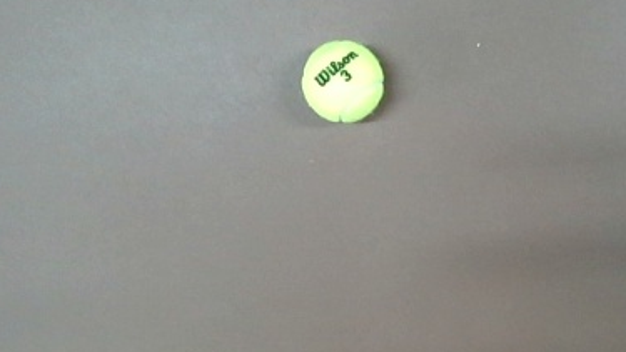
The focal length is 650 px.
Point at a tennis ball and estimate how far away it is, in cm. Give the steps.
Position in the image: (341, 74)
Endpoints: (343, 40), (343, 122)
Apparent size = 122 - 40 = 82 px
Physical size ≈ 6.7 cm
Depth = focal length × physical size / apparent size = 650 × 6.7 / 82 = 53.1 cm
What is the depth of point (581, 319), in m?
0.632
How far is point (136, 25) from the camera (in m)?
0.576
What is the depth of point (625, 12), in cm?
56.9
